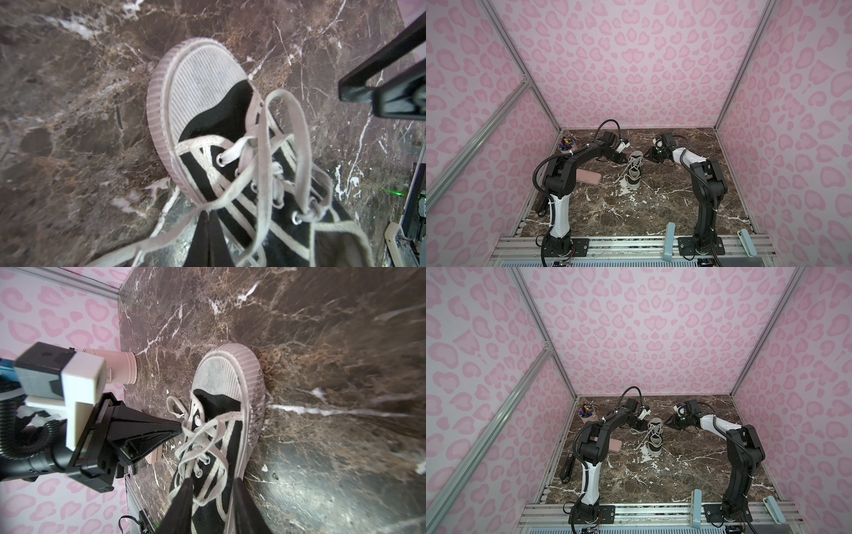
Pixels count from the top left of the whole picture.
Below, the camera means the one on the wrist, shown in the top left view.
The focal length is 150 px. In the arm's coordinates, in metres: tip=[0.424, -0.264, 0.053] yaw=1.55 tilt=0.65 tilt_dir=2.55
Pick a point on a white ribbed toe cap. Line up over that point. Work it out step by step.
White ribbed toe cap: at (200, 83)
Where the gripper would land: (187, 197)
Gap right in the picture ≈ -0.002 m
Gap up in the picture ≈ 0.083 m
Picture right, in the arm's axes = (cos(yaw), sin(yaw)) = (cos(1.55), sin(1.55)) = (0.021, 1.000)
Picture up, in the arm's axes = (-sin(yaw), cos(yaw)) = (-1.000, 0.021)
Move = gap right × picture right + gap up × picture up = -0.002 × (0.021, 1.000) + 0.083 × (-1.000, 0.021) = (-0.083, 0.000) m
New position = tip + move = (0.424, -0.264) + (-0.083, 0.000) = (0.341, -0.264) m
Length of the move = √((-0.083)² + 0.000²) = 0.083 m
Lined up before moving (within 0.02 m)? 0.083 ≥ 0.02, so no
